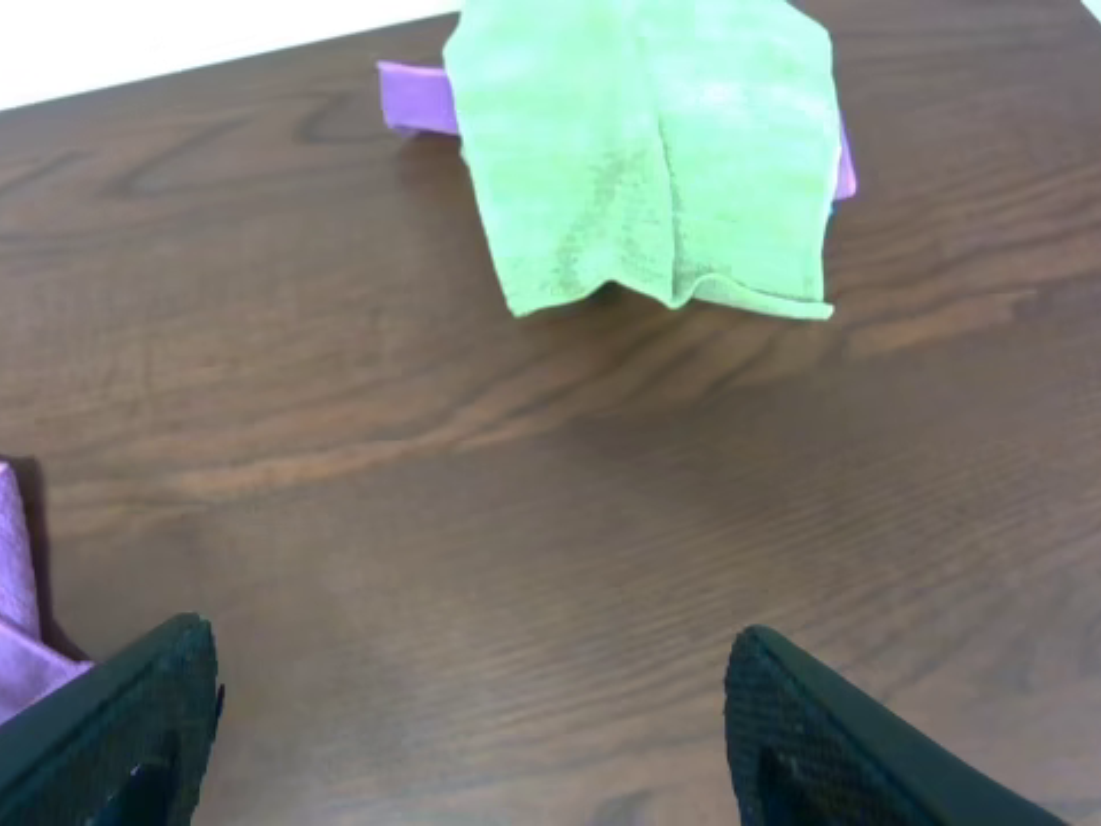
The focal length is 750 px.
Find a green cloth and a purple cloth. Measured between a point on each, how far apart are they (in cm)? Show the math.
Green cloth: pixel (645, 106), depth ≈ 43.3 cm
Purple cloth: pixel (416, 90), depth ≈ 45.8 cm
Offset across the image ≈ 13.7 cm
Depth offset = 45.8 - 43.3 = 2.5 cm
Total distance = √(offset across the image² + depth offset²) = √(13.7² + 2.5²) = 13.9 cm
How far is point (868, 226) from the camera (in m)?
0.45
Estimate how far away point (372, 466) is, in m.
0.41
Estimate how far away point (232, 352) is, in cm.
44.7
